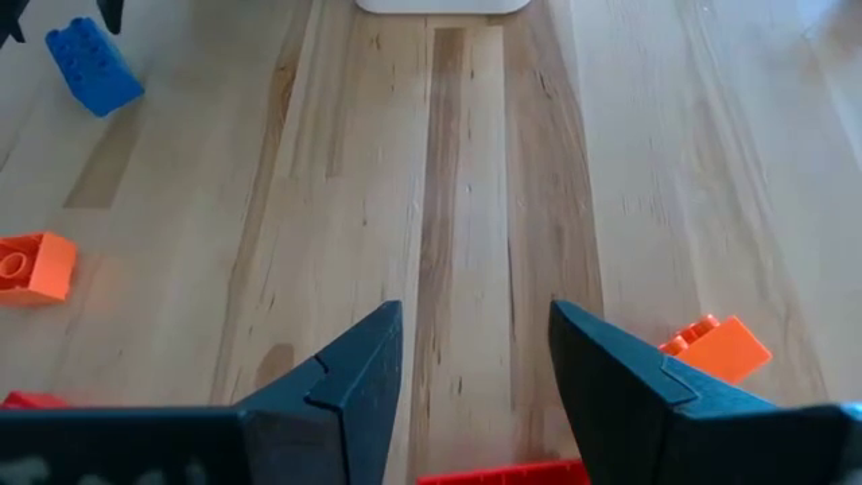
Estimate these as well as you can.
Seen from the wrist camera, if the arm fetches the blue block at (103, 82) and brings it back to the gripper's starting point, is the trip out a move to the left?
yes
To protect a centred gripper from the blue block at (103, 82), on which side should a bumper pad go, left or right?
left
